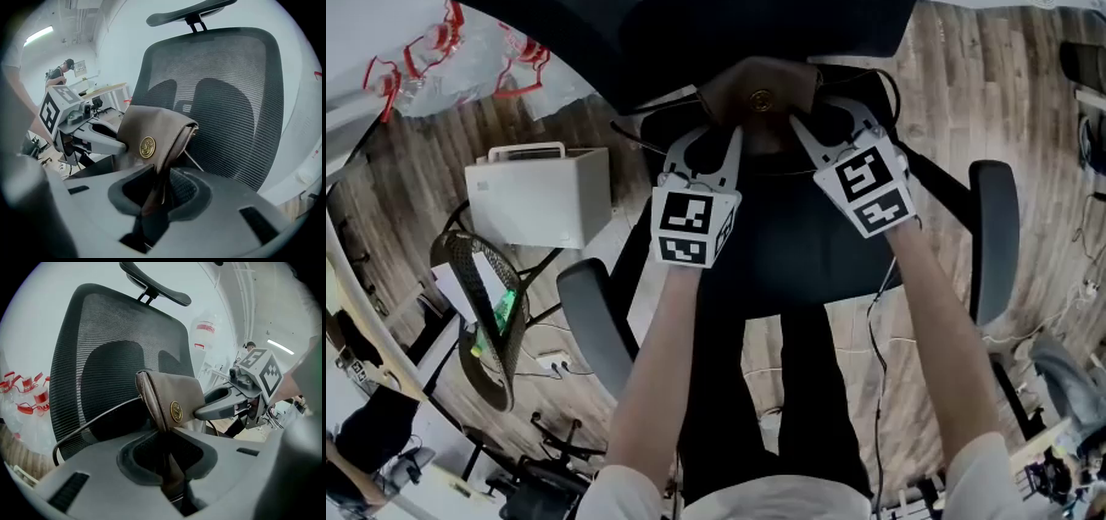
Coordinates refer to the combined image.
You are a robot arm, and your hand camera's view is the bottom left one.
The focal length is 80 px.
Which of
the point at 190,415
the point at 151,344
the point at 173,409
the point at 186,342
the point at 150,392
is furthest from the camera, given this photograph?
the point at 186,342

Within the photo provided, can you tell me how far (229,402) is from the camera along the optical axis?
0.10 meters

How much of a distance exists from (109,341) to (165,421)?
193 millimetres

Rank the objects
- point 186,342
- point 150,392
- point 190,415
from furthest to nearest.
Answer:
1. point 186,342
2. point 190,415
3. point 150,392

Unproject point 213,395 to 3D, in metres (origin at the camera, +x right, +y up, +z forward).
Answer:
(0.129, -0.012, 0.169)

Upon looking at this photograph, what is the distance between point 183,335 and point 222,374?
142.2 centimetres

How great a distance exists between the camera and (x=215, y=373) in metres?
1.38

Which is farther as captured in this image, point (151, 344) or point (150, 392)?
point (151, 344)

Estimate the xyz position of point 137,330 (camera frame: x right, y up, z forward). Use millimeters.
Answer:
(-68, 173, 184)

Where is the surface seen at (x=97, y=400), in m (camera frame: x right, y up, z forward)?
(-0.109, -0.016, 0.113)

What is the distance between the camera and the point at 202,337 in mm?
640

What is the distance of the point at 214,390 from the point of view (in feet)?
0.54

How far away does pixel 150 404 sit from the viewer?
0.09 meters

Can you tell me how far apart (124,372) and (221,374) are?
1.73 metres

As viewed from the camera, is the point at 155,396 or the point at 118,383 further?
the point at 118,383

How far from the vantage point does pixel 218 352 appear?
53.20 inches

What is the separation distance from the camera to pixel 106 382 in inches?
4.98

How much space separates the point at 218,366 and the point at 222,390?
6.487 feet

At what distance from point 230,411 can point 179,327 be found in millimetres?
458

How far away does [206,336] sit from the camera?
24.03 inches

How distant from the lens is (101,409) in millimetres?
116

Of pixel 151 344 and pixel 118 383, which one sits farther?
pixel 151 344

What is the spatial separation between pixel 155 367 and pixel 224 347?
7.791 ft
